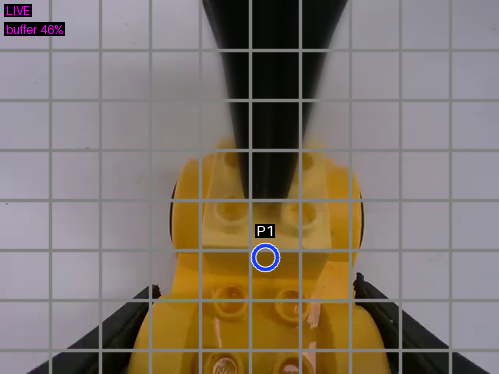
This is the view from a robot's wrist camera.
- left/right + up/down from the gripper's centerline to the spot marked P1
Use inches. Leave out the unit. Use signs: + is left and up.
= (-0.1, 1.0)
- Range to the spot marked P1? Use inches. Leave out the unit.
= 2.9
